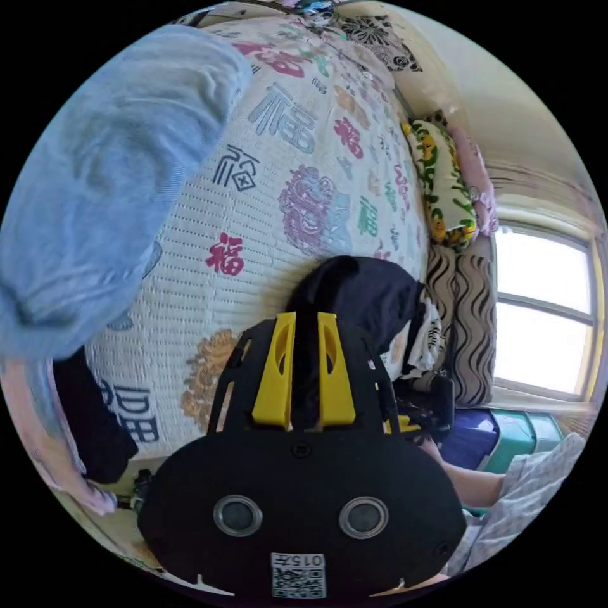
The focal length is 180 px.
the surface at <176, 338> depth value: 0.151 m
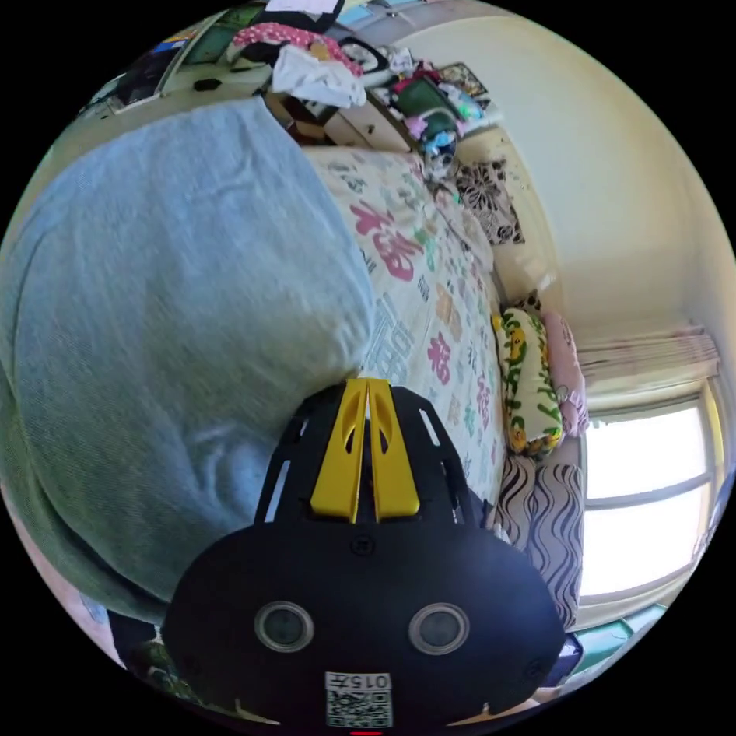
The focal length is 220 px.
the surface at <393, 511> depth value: 0.058 m
